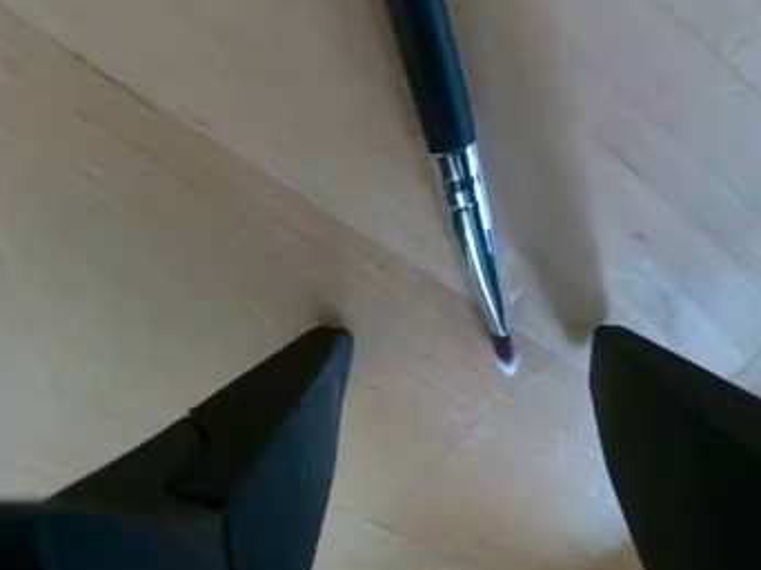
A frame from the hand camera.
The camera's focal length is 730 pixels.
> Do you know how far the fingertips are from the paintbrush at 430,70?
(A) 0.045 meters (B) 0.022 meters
(A) 0.045 meters
